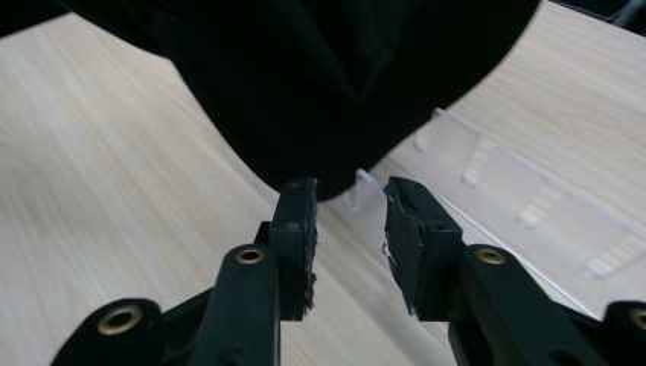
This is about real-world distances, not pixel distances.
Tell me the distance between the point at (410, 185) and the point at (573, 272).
Roughly 0.178 meters in a straight line.
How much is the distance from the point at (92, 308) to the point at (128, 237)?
About 0.047 meters.
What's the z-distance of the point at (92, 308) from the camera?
Depth: 0.196 meters.
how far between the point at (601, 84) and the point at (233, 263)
Around 0.377 meters.
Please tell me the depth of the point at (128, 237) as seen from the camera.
Approximately 0.221 meters.
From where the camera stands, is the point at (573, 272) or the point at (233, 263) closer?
The point at (233, 263), by the look of it.
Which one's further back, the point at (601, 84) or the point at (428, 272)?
The point at (601, 84) is further.
